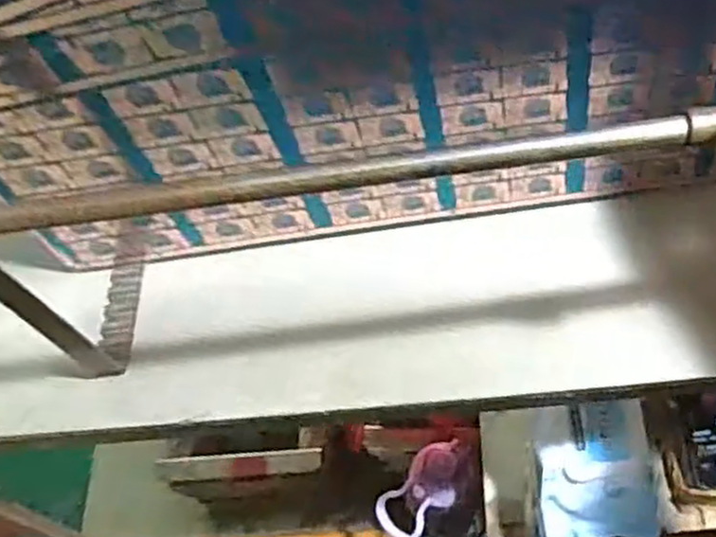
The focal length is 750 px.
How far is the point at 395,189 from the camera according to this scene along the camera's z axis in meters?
0.491

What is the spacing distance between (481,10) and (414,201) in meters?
0.157

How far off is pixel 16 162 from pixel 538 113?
295 millimetres

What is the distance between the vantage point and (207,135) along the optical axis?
446mm

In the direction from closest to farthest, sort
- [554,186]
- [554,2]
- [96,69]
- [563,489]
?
[554,2] → [96,69] → [554,186] → [563,489]

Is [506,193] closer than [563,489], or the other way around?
[506,193]

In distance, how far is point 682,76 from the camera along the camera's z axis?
0.402 meters

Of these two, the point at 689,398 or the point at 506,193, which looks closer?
the point at 506,193

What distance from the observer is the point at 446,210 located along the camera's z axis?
504mm

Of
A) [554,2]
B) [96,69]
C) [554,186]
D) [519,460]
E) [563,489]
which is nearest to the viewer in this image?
[554,2]

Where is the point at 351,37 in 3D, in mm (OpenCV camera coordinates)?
(0, -114, 383)

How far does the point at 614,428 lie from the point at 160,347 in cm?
33.1

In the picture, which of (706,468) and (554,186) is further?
(706,468)

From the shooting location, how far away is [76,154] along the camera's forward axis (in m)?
0.460

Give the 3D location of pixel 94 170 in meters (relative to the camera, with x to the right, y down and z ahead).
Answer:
(-0.145, -0.055, 0.469)

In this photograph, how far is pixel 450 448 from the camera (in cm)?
76.8

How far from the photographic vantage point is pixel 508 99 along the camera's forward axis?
1.379ft

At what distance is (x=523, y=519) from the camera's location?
0.633 m

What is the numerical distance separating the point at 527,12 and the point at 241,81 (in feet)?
0.495

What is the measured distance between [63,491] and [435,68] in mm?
1042

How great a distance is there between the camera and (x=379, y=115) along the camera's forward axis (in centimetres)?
43.2

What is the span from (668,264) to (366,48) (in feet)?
0.744

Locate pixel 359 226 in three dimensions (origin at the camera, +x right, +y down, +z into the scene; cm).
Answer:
(0.4, -2.8, 51.6)
